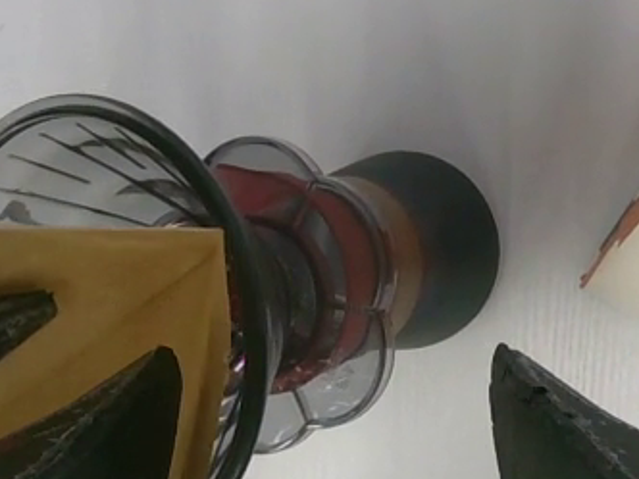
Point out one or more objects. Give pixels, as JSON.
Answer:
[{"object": "dripper", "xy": [297, 276]}]

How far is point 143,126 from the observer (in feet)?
0.525

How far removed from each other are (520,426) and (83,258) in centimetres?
8.5

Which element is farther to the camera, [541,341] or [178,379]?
[541,341]

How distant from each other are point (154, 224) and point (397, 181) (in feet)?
0.449

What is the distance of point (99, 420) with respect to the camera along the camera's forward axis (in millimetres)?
104

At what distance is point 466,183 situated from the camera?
333 mm

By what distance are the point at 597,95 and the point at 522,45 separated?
3.9cm

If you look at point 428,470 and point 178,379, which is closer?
point 178,379

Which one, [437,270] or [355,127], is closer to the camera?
[437,270]

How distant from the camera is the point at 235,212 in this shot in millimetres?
150

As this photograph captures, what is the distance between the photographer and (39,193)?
19.5 centimetres

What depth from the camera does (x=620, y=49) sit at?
30.1 centimetres

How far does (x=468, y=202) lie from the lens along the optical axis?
32.6 cm

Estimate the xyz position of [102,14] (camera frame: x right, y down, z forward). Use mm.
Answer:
(-121, -126, 432)

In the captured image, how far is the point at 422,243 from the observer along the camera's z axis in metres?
0.291

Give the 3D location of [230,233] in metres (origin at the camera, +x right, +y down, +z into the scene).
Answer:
(-0.017, -0.001, 0.149)

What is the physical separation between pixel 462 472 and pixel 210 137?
212mm
